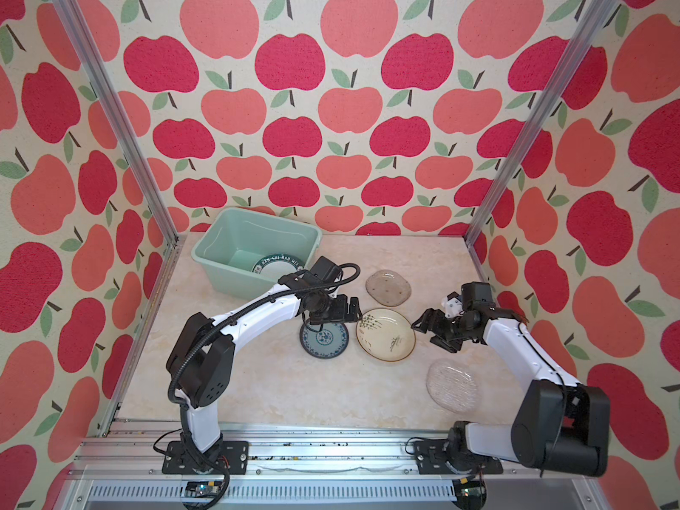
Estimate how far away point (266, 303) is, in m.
0.576
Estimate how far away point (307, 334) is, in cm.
96.2
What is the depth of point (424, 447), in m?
0.764
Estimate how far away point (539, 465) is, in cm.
42.5
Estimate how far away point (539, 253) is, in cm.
90.3
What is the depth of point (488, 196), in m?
1.100
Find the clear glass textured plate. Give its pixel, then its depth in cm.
(454, 386), 86.9 cm
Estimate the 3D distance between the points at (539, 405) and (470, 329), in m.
0.255
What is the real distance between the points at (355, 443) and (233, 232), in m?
0.741
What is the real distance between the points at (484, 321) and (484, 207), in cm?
67.2
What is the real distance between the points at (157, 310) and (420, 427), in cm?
86.6
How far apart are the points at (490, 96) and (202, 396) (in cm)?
103.9
